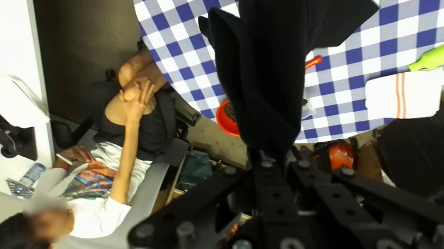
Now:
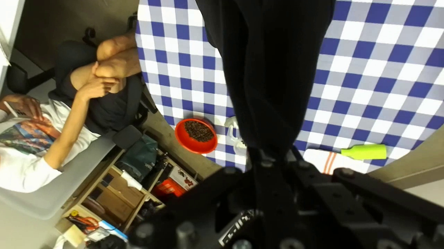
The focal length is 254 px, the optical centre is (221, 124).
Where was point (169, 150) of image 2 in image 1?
[221, 158]
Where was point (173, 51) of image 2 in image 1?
[183, 38]
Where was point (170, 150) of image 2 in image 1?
[223, 158]
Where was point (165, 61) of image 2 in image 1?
[180, 52]
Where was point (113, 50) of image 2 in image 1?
[132, 72]
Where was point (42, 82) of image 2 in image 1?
[85, 132]
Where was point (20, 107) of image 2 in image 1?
[72, 155]
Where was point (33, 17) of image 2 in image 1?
[61, 82]
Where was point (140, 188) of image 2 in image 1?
hidden
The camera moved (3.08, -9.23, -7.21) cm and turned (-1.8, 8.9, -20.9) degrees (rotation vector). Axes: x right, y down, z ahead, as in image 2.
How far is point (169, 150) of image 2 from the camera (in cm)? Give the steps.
Same point in image 1: (221, 158)
Lens distortion: small
With the camera's turn undone = (221, 158) rotated by (1.8, -8.9, 20.9) degrees = (171, 141)
Shift in y = 141 - 150 = -9 px, too small to triangulate
Estimated depth ≈ 231.8 cm
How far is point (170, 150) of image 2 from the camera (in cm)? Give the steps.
Same point in image 1: (223, 158)
Lens distortion: small
With the camera's turn undone = (223, 158) rotated by (1.8, -8.9, 20.9) degrees = (173, 142)
Shift in y = 142 - 150 = -8 px, too small to triangulate
Estimated depth ≈ 232.1 cm
